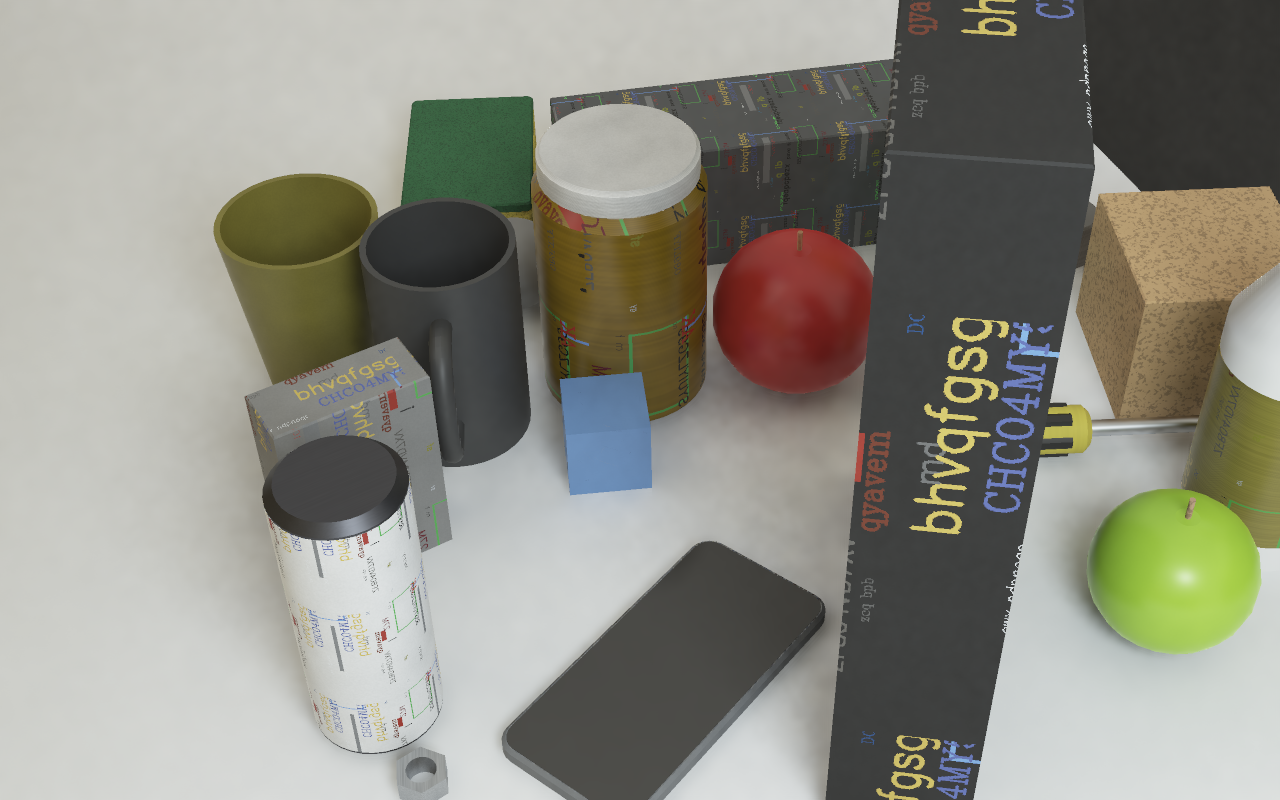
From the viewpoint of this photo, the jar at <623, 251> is 74.4 cm away.
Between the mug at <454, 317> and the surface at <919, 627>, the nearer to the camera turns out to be the surface at <919, 627>.
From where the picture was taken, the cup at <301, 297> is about 77.6 cm away.
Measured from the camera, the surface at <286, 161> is 99.9 cm away.
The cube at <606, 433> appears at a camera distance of 76.3 cm.
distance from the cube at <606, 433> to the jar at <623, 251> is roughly 8.4 cm
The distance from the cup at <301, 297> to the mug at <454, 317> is 8.2 cm.
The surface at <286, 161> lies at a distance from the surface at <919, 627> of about 56.9 cm.
